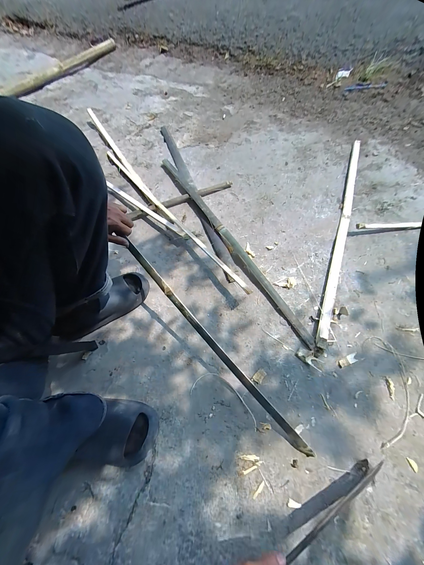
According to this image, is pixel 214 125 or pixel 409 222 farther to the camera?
pixel 214 125

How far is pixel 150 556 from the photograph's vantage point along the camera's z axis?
14.47 inches

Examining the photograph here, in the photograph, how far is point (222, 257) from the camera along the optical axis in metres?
0.659

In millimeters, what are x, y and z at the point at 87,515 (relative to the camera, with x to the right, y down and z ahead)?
(-259, 486, 401)

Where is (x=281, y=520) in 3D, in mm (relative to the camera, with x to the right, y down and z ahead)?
(139, 480, 387)

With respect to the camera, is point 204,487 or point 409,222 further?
point 409,222

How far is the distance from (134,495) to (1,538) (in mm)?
441

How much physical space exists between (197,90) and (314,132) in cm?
84.1

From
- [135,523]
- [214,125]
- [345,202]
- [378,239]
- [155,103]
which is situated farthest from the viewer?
[155,103]

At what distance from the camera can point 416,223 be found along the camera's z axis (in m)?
0.698

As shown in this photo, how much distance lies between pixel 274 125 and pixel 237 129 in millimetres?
198

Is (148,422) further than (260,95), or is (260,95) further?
(260,95)

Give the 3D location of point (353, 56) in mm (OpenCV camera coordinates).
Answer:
(881, -1413, 1202)

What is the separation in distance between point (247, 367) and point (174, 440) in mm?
242

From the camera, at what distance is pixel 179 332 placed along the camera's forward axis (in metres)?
0.572

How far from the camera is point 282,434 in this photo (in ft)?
1.481

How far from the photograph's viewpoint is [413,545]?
1.204ft

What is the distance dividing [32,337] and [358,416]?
731mm

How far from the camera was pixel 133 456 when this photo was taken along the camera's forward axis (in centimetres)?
41.2

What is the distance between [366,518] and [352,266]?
606mm

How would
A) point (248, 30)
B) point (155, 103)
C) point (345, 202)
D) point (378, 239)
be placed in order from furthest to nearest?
point (248, 30) > point (155, 103) > point (345, 202) > point (378, 239)

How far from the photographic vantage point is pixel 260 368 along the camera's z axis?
0.517 m

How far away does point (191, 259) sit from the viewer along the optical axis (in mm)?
676
